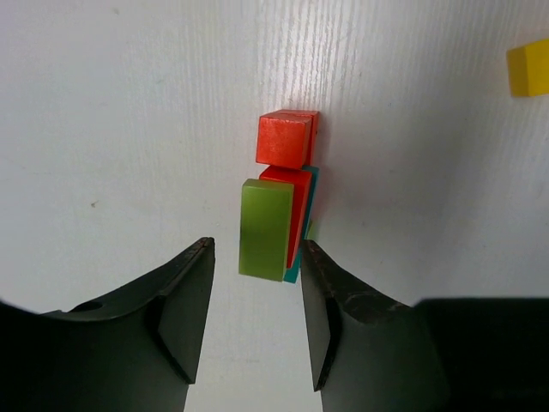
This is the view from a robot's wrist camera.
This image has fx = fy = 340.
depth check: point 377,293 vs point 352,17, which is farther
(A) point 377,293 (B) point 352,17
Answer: (B) point 352,17
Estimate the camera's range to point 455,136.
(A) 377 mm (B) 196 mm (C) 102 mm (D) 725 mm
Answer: (B) 196 mm
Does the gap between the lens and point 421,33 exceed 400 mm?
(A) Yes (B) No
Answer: (B) No
